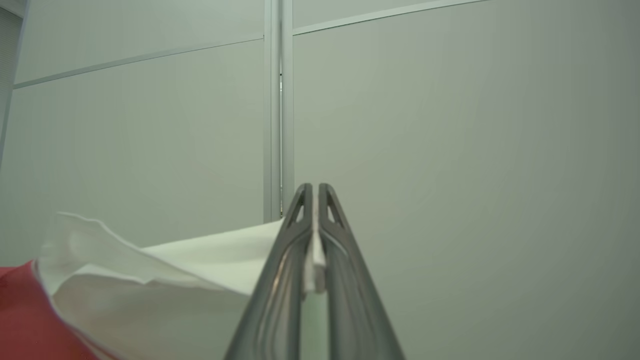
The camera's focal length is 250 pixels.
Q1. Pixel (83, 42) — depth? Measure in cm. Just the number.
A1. 74.5

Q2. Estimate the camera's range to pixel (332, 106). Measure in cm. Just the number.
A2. 57.4

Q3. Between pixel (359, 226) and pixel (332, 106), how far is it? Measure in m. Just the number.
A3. 0.284

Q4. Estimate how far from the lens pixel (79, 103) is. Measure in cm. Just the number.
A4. 73.0

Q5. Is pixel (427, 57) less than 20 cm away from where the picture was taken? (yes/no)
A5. No.

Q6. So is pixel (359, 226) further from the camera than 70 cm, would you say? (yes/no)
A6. No.

